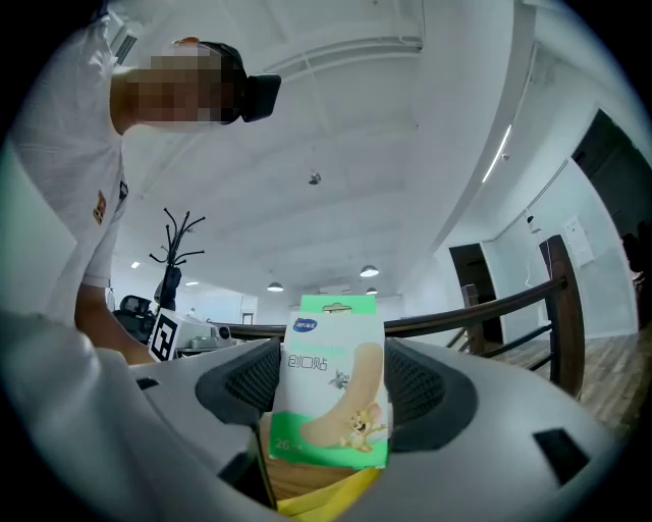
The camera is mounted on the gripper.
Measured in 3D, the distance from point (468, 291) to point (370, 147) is 290 cm.
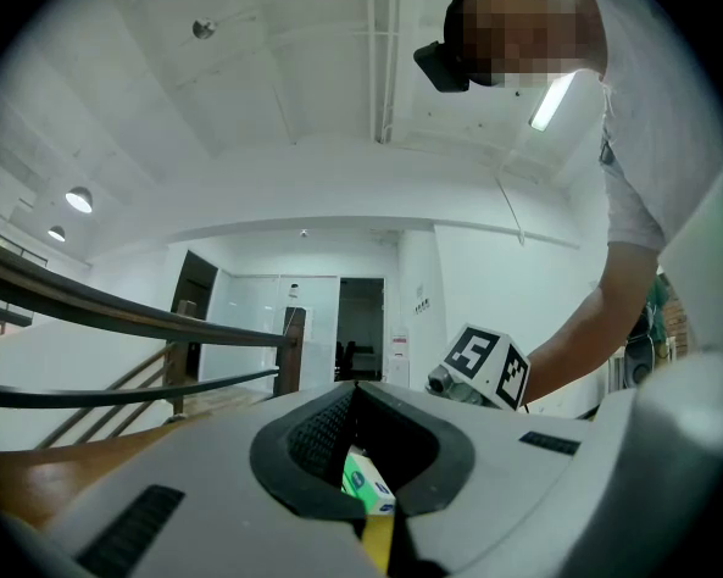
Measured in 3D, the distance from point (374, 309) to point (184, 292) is 498 cm.
